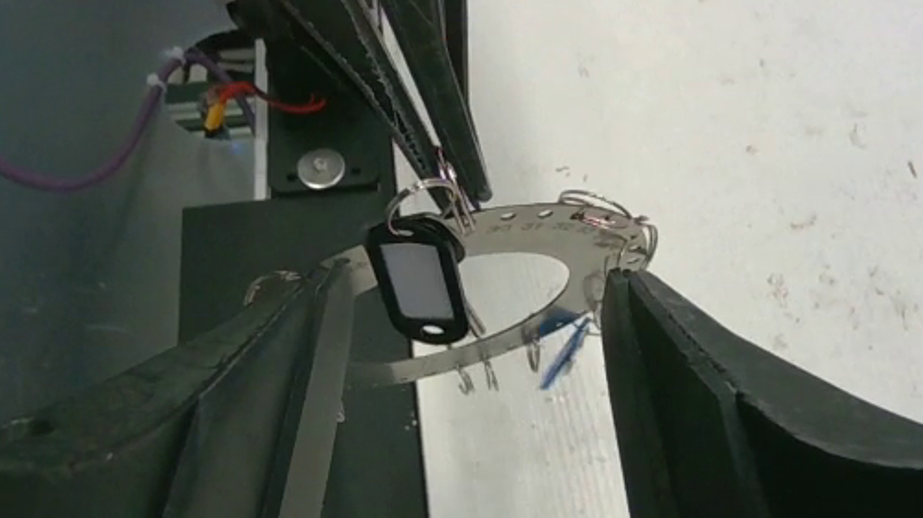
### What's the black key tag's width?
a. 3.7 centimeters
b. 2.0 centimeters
b. 2.0 centimeters

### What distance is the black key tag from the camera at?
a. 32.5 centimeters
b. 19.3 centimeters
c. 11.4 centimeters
b. 19.3 centimeters

